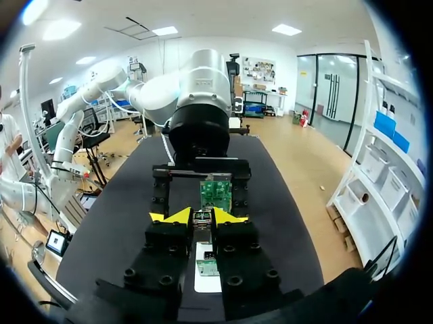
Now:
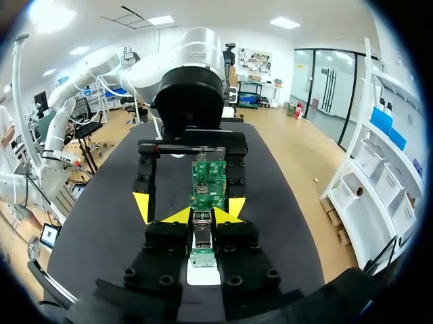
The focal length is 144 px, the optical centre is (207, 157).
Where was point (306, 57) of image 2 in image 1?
[309, 63]
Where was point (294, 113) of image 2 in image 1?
[300, 120]
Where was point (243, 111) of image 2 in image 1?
[249, 121]
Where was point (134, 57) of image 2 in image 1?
[140, 68]
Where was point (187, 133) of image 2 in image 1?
[197, 161]
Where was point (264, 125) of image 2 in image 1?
[270, 135]
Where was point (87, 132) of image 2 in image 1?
[95, 142]
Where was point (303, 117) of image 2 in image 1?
[308, 124]
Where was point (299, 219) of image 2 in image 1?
[301, 230]
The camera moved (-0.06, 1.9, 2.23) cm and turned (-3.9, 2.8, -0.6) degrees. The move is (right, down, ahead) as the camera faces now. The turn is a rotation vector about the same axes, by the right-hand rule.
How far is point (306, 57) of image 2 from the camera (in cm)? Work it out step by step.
Same point in image 1: (309, 63)
Lens distortion: too large to triangulate
Depth ≈ 275.4 cm
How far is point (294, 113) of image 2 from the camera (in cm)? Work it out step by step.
Same point in image 1: (300, 120)
Lens distortion: too large to triangulate
Depth ≈ 334.0 cm
